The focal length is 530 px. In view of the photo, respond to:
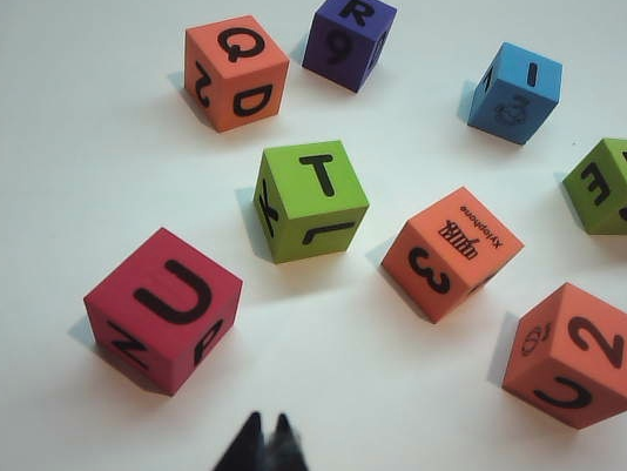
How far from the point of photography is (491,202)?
0.389m

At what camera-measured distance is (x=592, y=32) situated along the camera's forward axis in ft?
1.821

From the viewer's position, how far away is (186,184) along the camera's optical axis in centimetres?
34.2

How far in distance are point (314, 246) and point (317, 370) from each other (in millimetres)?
73

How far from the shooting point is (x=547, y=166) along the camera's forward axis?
424 mm

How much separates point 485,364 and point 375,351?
6.8 cm

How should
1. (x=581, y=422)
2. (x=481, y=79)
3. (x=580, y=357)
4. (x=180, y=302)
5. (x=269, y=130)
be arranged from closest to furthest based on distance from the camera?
(x=180, y=302) → (x=580, y=357) → (x=581, y=422) → (x=269, y=130) → (x=481, y=79)

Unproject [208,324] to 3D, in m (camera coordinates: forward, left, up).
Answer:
(0.244, 0.048, -0.041)

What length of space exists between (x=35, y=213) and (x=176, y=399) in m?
0.137

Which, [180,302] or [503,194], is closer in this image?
[180,302]

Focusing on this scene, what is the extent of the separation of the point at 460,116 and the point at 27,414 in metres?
0.361

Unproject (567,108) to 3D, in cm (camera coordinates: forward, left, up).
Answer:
(47.3, -22.7, 11.3)

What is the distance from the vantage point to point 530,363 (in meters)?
0.287

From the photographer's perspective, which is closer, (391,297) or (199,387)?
(199,387)

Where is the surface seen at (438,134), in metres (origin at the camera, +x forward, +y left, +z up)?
(0.419, -0.099, 0.080)

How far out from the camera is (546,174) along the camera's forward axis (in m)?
0.419

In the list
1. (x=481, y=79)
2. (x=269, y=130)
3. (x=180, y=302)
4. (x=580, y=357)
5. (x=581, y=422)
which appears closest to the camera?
(x=180, y=302)

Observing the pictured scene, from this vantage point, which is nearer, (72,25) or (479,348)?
(479,348)

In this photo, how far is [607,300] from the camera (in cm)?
36.2

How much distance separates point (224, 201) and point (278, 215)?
5.7 cm

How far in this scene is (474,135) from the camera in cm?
42.7

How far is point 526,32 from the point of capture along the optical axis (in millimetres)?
529

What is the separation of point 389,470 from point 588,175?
26.0cm
